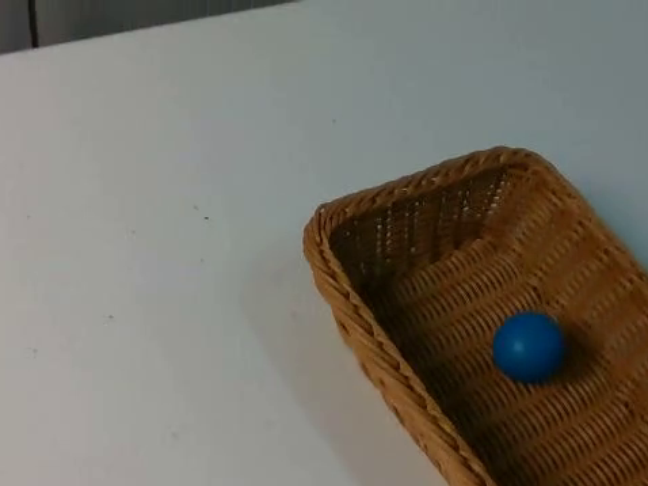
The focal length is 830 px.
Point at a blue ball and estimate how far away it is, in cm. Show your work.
Position in the image: (529, 340)
Endpoints: (494, 347), (564, 347)
Span in the image = 564 - 494 = 70 px
True span ≈ 4.2 cm
Distance from the camera = focal length * true span / span in the image = 830 * 4.2 / 70 = 49.8 cm
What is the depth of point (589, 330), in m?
0.56
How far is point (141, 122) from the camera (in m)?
0.58
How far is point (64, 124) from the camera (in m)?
0.56
